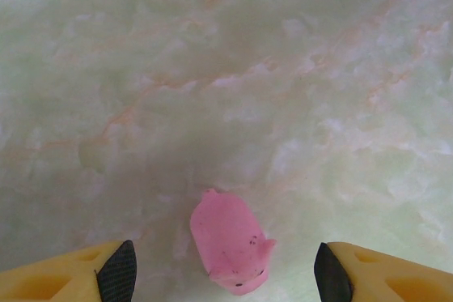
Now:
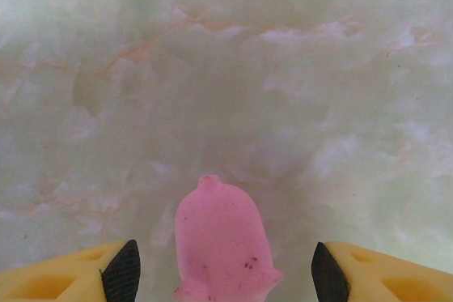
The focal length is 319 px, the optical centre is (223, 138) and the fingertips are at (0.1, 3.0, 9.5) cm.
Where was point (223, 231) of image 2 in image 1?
[230, 224]
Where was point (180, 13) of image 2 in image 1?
[148, 80]
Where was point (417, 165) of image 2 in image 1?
[340, 147]
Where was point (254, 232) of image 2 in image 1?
[250, 220]
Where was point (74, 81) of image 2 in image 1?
[78, 150]
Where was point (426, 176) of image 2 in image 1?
[348, 152]
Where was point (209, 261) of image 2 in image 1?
[226, 247]
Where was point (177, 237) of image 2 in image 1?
[197, 239]
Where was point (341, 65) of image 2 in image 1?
[272, 92]
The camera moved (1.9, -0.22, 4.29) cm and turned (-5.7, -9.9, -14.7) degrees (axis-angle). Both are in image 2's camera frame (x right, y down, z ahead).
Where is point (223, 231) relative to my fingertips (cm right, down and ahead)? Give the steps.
Same point in image 1: (230, 224)
Lens distortion: small
Without the rotation = (230, 224) rotated by (5.7, 9.9, 14.7) degrees = (267, 198)
Shift in x = 267 - 223 = 44 px
Pixels from centre = 267 - 223 = 44 px
Depth = (focal length * move right - pixels from centre * move ahead) / shift = (319 * 1.9 - 44 * 4.29) / 44 = (606.1 - 188.76) / 44 = 417.34 / 44 = 9.5 cm
Right of the camera = (x - centre x) * depth / focal length = (223 - 223) * 9.5 / 319 = 0.0 cm
Down from the camera = (y - centre y) * depth / focal length = (231 - 138) * 9.5 / 319 = 2.8 cm
Offset = (right, down, depth) - fingertips = (0.0, 2.8, 9.5) - (0.1, 3.0, 9.5) = (-0.1, -0.2, 0.0) cm
If I closed now, would that point be between the fingertips? yes
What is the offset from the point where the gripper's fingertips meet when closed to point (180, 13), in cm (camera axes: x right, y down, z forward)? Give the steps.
Same point in image 1: (148, 80)
Lens distortion: small
Without the rotation = (148, 80) rotated by (5.7, 9.9, 14.7) degrees = (224, 38)
Shift in x = 224 - 180 = 44 px
Pixels from centre = 224 - 223 = 1 px
Depth = (focal length * move right - pixels from centre * move ahead) / shift = (319 * 1.9 - 1 * 4.29) / 44 = (606.1 - 4.29) / 44 = 601.81 / 44 = 13.7 cm
Right of the camera = (x - centre x) * depth / focal length = (180 - 223) * 13.7 / 319 = -1.8 cm
Down from the camera = (y - centre y) * depth / focal length = (13 - 138) * 13.7 / 319 = -5.4 cm
Offset = (right, down, depth) - fingertips = (-1.8, -5.4, 13.7) - (0.1, 3.0, 9.5) = (-1.9, -8.4, 4.2) cm
If I closed now, would that point be between the fingertips? no
